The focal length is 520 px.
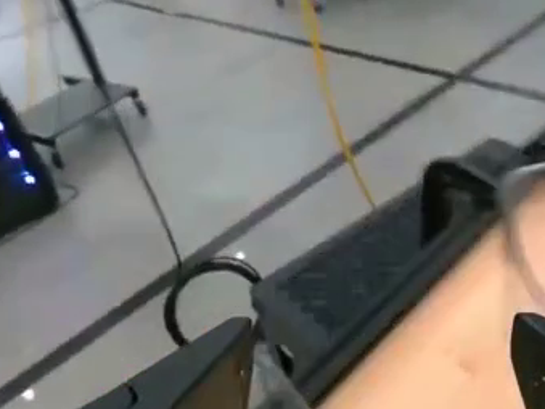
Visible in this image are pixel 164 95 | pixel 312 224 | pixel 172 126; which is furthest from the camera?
pixel 164 95

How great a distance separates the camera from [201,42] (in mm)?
3543

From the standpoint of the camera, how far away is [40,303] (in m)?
1.764

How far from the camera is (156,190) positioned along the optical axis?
2.200 m

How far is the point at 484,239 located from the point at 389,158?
1717mm

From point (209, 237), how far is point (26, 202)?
0.803m

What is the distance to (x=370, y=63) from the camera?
2.828 m

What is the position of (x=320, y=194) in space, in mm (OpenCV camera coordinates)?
(186, -38, 1961)

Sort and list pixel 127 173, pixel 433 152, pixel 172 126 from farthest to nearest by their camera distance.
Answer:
pixel 172 126 → pixel 127 173 → pixel 433 152

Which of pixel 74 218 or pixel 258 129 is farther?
pixel 258 129

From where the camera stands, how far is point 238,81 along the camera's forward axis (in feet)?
9.650

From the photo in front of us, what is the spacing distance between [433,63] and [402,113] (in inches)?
21.59

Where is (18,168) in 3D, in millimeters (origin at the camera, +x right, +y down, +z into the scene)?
(-963, -134, 2118)

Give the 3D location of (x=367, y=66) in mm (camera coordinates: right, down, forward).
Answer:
(514, -733, 2798)

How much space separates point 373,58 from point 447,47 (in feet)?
1.350

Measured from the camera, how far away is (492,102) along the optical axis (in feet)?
7.420

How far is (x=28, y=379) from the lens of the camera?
1.514m

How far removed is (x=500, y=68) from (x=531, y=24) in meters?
0.593

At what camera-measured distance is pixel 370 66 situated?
2.790 m

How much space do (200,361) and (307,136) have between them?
2.275 m

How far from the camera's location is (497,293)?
34.4 centimetres

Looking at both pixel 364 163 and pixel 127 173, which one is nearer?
pixel 364 163

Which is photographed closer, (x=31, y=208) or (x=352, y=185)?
(x=352, y=185)
